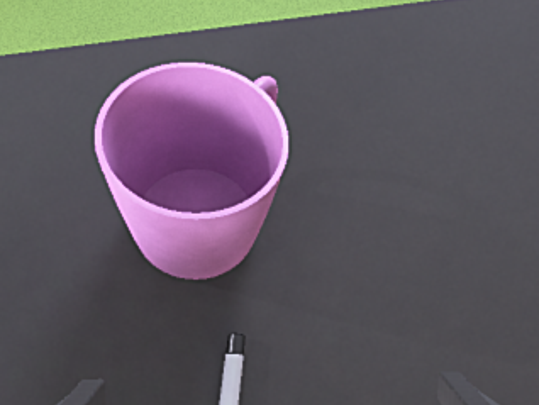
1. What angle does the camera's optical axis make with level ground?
Around 61 degrees
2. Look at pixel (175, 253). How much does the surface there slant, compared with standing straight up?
Around 2 degrees
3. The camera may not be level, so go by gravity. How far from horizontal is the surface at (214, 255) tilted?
Around 88 degrees
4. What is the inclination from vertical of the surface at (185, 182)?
Around 90 degrees
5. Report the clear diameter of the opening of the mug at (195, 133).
Around 91 millimeters
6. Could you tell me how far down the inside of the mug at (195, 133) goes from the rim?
Around 102 millimeters
